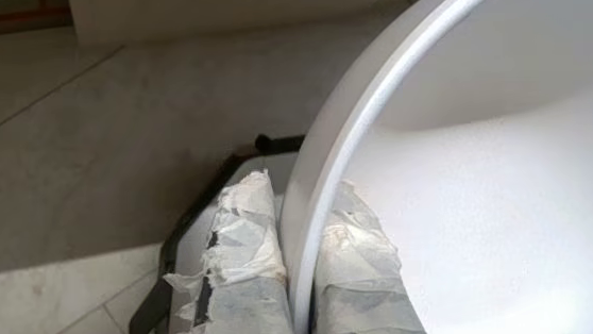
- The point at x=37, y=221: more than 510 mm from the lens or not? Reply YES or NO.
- YES
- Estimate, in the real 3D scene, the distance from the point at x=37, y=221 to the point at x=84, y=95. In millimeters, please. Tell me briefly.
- Best guess: 217 mm.
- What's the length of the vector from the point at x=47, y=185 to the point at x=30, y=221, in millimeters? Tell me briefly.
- Estimated: 65 mm.
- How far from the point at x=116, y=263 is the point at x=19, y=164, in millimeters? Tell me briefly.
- About 222 mm, straight-line.
